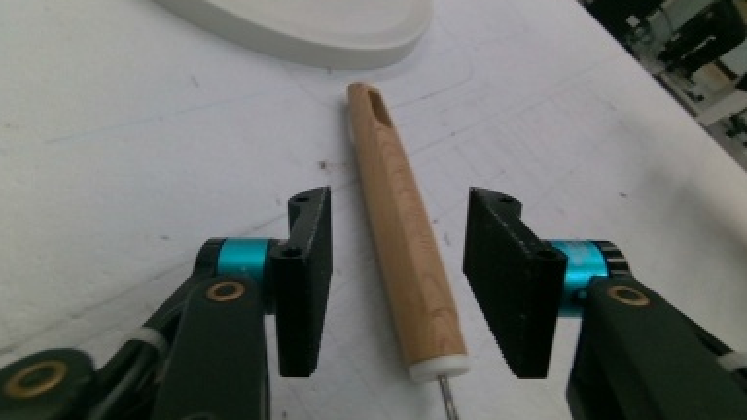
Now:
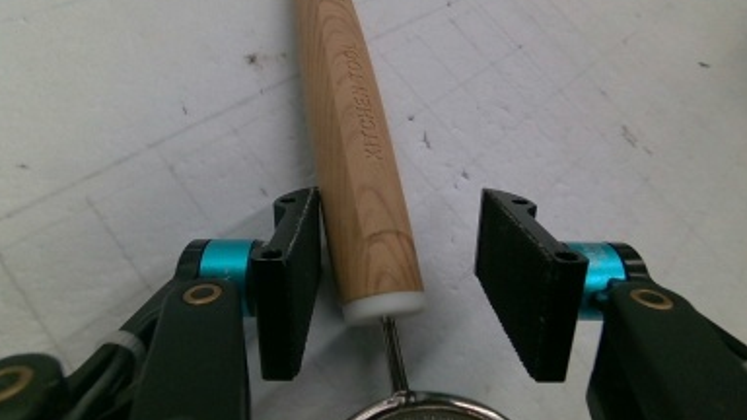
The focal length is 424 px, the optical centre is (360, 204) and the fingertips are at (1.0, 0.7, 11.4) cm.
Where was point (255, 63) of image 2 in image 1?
[325, 168]
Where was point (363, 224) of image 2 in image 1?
[428, 302]
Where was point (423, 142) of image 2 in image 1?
[444, 241]
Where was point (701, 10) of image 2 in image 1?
[616, 154]
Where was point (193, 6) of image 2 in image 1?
[279, 120]
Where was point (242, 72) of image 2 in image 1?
[316, 175]
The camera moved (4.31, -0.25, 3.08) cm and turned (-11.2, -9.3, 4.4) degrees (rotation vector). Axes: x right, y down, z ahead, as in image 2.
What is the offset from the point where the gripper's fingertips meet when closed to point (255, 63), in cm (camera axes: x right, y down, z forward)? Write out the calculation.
In image 1: (325, 168)
Lens distortion: small
Without the rotation = (325, 168) rotated by (11.2, 9.3, -4.4) degrees = (388, 82)
Parallax in x = 388 − 255 = 133 px
Pixels from centre = 388 − 360 = 28 px
Depth = (focal length × move right − pixels from centre × move ahead) / parallax = (424 × 4.31 − 28 × 3.08) / 133 = (1827.44 − 86.24) / 133 = 1741.2 / 133 = 13.1 cm
Right of the camera = (x − centre x) × depth / focal length = (255 − 360) × 13.1 / 424 = -3.2 cm
Down from the camera = (y − centre y) × depth / focal length = (63 − 204) × 13.1 / 424 = -4.4 cm
Offset = (right, down, depth) − fingertips = (-3.2, -4.4, 13.1) − (1.0, 0.7, 11.4) = (-4.2, -5.1, 1.7) cm
Would the fingertips close on that exact spot? no
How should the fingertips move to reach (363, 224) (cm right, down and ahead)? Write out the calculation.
In image 1: (428, 302)
Lens distortion: small
Without the rotation = (428, 302) rotated by (11.2, 9.3, -4.4) degrees = (503, 211)
Parallax in x = 503 − 363 = 140 px
Pixels from centre = 503 − 360 = 143 px
Depth = (focal length × move right − pixels from centre × move ahead) / parallax = (424 × 4.31 − 143 × 3.08) / 140 = (1827.44 − 440.44) / 140 = 1387 / 140 = 9.9 cm
Right of the camera = (x − centre x) × depth / focal length = (363 − 360) × 9.9 / 424 = 0.1 cm
Down from the camera = (y − centre y) × depth / focal length = (224 − 204) × 9.9 / 424 = 0.5 cm
Offset = (right, down, depth) − fingertips = (0.1, 0.5, 9.9) − (1.0, 0.7, 11.4) = (-0.9, -0.2, -1.5) cm
Would the fingertips close on that exact spot? yes
